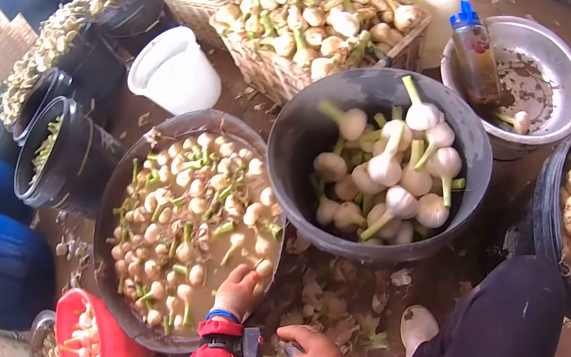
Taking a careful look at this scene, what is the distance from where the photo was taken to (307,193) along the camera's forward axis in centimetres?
53.9

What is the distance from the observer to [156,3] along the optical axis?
1.137m

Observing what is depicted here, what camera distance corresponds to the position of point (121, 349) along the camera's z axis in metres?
0.536

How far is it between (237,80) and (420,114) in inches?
32.87

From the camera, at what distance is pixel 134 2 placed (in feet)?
3.364

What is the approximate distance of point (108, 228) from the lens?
0.742m

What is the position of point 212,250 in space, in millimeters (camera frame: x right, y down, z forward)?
(-169, 165, 631)

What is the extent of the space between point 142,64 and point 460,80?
3.277ft

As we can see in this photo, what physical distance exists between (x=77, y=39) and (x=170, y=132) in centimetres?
83.6

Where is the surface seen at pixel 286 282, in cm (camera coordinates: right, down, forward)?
(0.3, 25.6, 66.7)

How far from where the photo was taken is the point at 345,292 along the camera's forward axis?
2.067ft

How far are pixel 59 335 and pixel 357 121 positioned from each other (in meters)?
0.979

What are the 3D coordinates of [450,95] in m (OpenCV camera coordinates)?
(0.257, -0.131, 0.378)

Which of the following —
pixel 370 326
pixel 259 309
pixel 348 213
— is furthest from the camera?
pixel 259 309

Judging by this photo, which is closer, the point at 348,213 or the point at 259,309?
the point at 348,213

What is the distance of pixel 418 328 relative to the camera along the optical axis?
517mm

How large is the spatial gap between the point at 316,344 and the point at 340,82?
1.341ft

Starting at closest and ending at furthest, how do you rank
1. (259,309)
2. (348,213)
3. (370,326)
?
(348,213)
(370,326)
(259,309)

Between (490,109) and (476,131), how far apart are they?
0.202m

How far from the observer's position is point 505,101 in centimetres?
46.2

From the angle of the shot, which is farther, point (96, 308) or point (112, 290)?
point (112, 290)

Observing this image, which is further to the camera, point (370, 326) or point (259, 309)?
point (259, 309)

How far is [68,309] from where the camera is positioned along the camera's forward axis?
581mm
